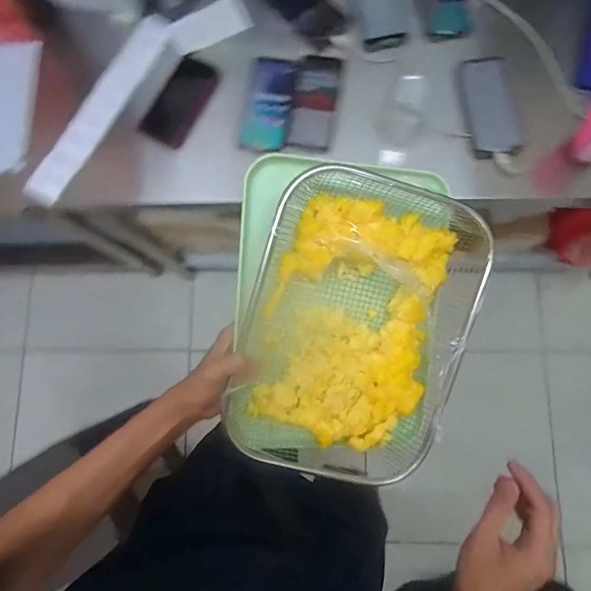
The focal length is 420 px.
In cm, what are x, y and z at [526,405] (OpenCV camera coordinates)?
(85.1, 40.5, 156.0)

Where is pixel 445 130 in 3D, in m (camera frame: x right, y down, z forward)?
(0.254, -0.278, 0.715)

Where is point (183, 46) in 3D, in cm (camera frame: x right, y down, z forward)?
(-19.7, -44.0, 74.9)

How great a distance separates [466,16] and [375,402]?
67.6 centimetres

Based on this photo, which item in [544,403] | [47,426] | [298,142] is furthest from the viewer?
[47,426]

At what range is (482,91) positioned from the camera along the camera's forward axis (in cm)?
71.0

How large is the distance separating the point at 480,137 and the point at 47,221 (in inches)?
53.10

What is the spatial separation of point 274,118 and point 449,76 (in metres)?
0.31

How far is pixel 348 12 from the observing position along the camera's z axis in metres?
0.77

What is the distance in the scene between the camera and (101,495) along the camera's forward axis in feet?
1.29

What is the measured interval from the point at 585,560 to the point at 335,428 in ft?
5.97

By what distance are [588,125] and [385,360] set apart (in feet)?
1.67

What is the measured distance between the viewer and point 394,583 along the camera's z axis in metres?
1.29

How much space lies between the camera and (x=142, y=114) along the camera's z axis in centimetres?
74.0

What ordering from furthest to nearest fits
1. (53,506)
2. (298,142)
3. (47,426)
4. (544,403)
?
(47,426) > (544,403) > (298,142) > (53,506)

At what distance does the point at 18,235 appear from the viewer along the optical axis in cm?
146.5

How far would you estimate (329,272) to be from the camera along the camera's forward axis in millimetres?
452

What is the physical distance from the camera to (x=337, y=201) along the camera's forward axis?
16.73 inches

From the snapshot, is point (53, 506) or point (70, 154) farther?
point (70, 154)

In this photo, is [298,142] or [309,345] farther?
[298,142]

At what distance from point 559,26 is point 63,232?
5.011 feet

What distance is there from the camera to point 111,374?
5.527 feet

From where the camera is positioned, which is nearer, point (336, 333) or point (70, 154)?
point (336, 333)
